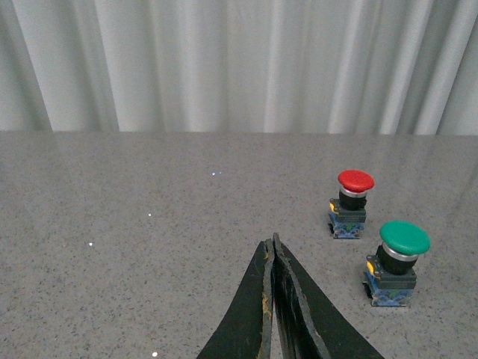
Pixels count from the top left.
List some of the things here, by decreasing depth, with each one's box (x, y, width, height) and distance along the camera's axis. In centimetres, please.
1. white curtain: [0, 0, 478, 135], 58.8 cm
2. red push button: [338, 170, 37, 23], 32.0 cm
3. green push button: [380, 221, 50, 35], 24.1 cm

